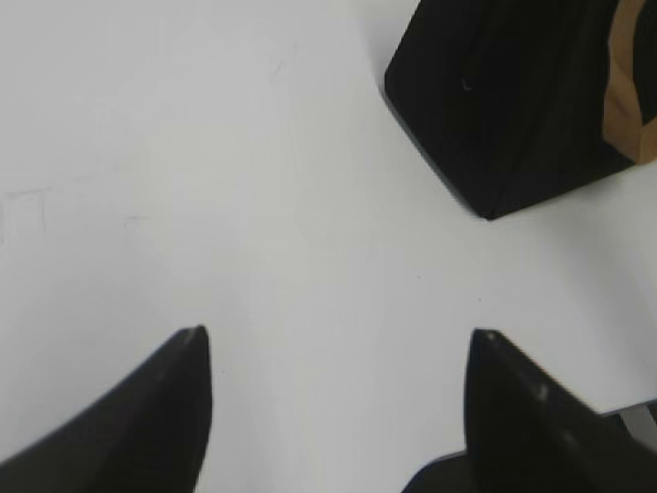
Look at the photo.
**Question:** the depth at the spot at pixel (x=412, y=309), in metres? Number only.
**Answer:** 0.384

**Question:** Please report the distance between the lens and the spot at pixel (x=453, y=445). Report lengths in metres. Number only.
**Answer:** 0.340

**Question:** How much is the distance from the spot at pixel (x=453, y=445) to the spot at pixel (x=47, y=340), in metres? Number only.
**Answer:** 0.234

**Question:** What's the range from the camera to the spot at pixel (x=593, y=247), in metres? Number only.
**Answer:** 0.432

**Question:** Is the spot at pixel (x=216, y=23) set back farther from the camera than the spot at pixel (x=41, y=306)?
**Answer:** yep

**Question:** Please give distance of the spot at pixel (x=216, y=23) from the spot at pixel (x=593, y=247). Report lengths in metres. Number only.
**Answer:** 0.360

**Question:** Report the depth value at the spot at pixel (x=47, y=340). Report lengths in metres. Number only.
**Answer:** 0.337

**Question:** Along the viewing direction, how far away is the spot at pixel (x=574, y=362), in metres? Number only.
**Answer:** 0.381

